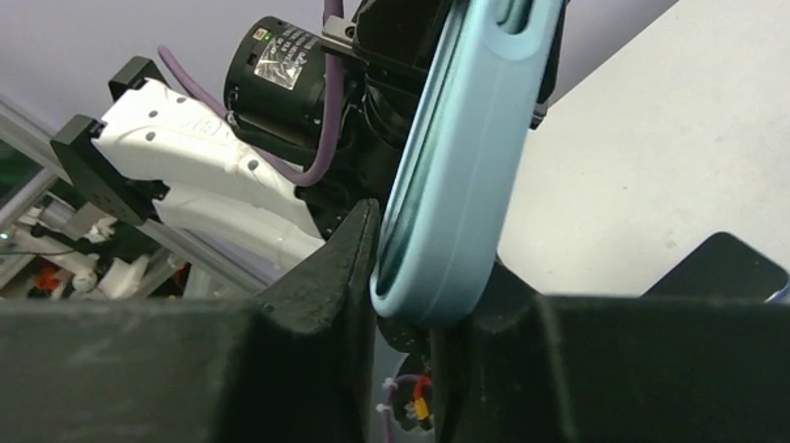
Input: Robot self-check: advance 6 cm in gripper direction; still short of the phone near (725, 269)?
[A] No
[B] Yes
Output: [B] Yes
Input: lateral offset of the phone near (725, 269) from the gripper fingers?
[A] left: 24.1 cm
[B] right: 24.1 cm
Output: [B] right: 24.1 cm
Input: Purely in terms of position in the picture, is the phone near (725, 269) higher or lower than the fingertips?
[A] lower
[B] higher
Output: [A] lower
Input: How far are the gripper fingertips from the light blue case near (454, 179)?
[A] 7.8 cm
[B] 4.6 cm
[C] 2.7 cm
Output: [A] 7.8 cm
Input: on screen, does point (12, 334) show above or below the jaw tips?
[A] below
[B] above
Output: [A] below
